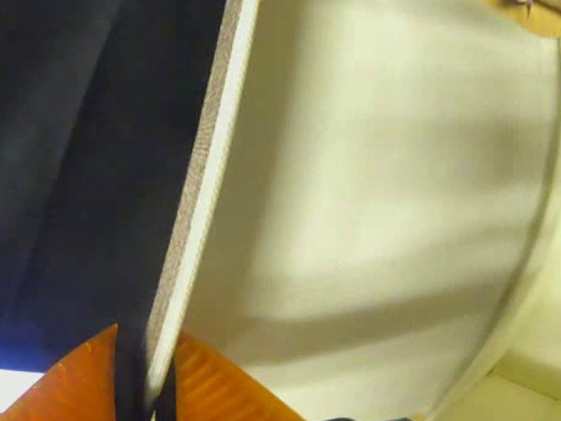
Question: Is the point at (176, 389) at a shallower depth than the point at (6, 222)? True or false?
Answer: True.

Question: distance from camera to the point at (179, 116) in centimetres? Round it. Tell me briefly.
Answer: Looks like 78 cm.

Question: How much distance separates the camera from the point at (27, 333) in centimetres? Round it. Tell me briefly.
Answer: Estimated at 69 cm.

Question: What's the distance to the point at (210, 394) from the camera position in centimetres? Round it. Tell me briefly.
Answer: I'd estimate 10 cm.

Question: in the picture how much farther away the point at (51, 62) is than the point at (397, 173)
(in centimetres) Round it. Tell me briefly.
Answer: Roughly 41 cm farther from the camera.

